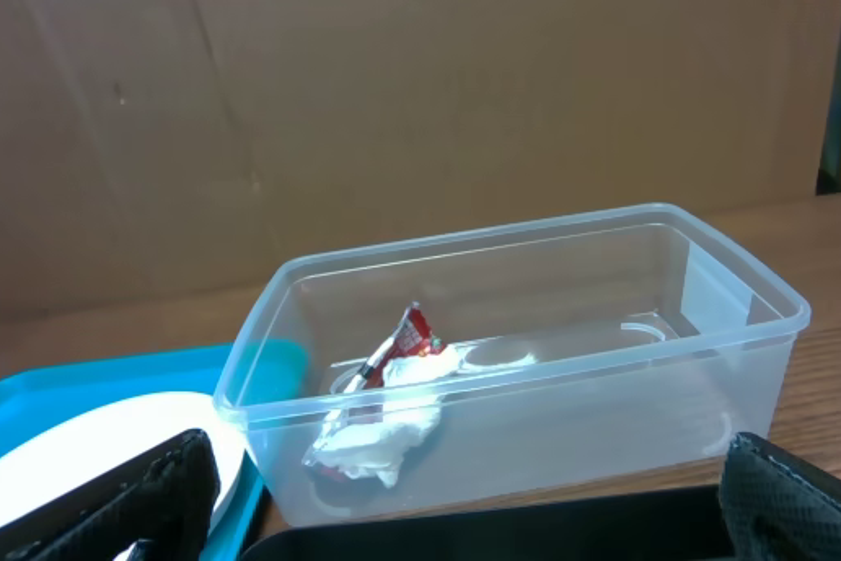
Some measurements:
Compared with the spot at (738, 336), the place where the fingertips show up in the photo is lower.
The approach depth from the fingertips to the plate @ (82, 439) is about 213 millimeters.
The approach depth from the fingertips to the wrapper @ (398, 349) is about 245 millimeters.
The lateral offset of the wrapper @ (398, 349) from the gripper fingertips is 50 millimeters to the left.
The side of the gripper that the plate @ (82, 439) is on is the left.
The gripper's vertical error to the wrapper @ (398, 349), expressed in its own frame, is 140 millimeters down.
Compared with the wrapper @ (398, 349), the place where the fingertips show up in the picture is lower.
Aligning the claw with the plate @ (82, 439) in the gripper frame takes 274 millimeters to the left and 196 millimeters down.
